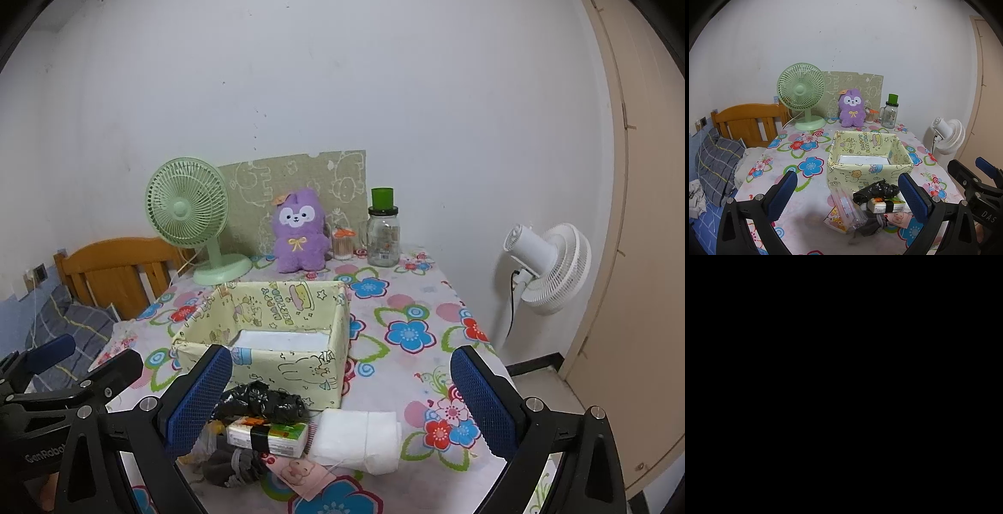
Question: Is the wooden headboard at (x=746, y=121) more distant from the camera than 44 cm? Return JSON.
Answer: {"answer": true}

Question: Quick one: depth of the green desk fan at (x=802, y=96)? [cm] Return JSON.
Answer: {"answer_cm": 45.0}

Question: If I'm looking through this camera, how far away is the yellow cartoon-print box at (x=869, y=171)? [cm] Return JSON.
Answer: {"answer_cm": 23.9}

